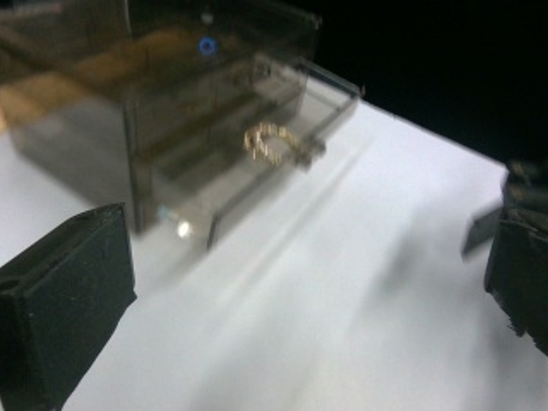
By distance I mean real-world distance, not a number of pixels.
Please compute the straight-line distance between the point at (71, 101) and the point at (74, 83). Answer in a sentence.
The segment joining the point at (71, 101) and the point at (74, 83) has a length of 1.6 centimetres.
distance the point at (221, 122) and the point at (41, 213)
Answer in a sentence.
Taking depth into account, the point at (221, 122) and the point at (41, 213) are 14.4 centimetres apart.
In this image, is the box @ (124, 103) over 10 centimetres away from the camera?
yes
